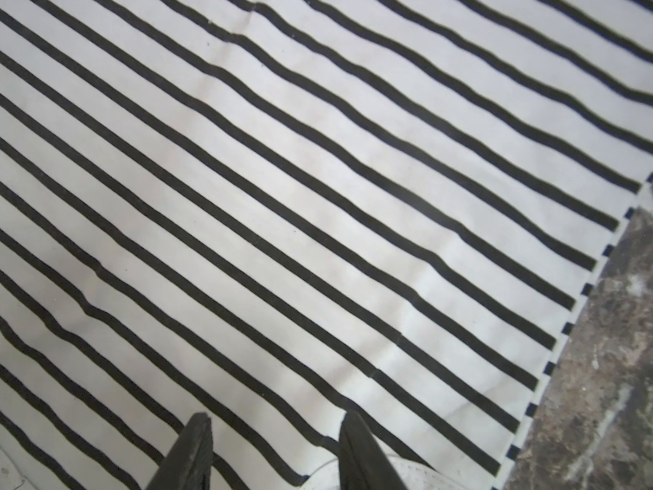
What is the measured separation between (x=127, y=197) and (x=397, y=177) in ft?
0.44

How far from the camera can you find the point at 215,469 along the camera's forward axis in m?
0.14

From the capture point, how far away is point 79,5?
152mm

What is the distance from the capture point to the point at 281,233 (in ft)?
0.49

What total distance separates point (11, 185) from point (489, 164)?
0.799 feet

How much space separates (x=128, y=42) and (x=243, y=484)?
0.715 ft

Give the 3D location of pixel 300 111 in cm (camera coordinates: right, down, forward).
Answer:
(-1.4, -6.2, 15.6)

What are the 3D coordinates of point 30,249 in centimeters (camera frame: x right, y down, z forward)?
(-15.6, 0.2, 14.0)

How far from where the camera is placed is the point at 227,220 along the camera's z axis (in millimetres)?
150

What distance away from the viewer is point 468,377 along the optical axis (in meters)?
0.15

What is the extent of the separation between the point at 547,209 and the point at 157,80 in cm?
19.9

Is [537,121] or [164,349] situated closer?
[164,349]

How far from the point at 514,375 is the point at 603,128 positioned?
11.3cm

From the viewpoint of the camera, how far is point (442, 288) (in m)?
0.15

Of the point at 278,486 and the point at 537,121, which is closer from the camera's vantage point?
the point at 278,486

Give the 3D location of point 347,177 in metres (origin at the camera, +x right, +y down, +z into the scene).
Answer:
(0.008, -0.030, 0.155)

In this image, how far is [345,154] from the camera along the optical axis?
15.6 centimetres

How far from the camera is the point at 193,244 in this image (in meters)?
0.15

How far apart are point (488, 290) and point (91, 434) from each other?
20.2 cm

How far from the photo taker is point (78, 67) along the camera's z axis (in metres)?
0.15
